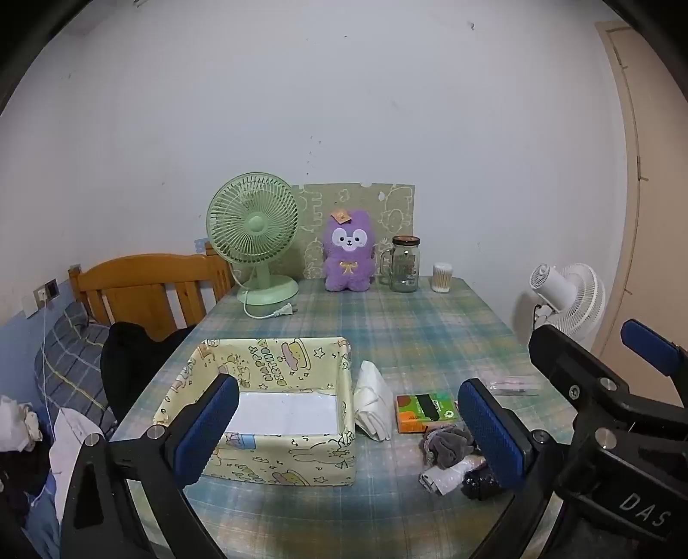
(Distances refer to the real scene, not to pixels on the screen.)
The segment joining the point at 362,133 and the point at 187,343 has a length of 0.683 metres.
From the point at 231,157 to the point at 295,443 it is 0.758 metres.
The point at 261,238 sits 0.543 metres from the camera.
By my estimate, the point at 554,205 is 0.686 metres from the camera.
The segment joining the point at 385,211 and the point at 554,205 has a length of 0.639 metres.
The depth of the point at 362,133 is 0.626 metres.
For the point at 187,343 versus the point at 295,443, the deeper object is the point at 187,343.
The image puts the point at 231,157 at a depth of 0.638 metres.
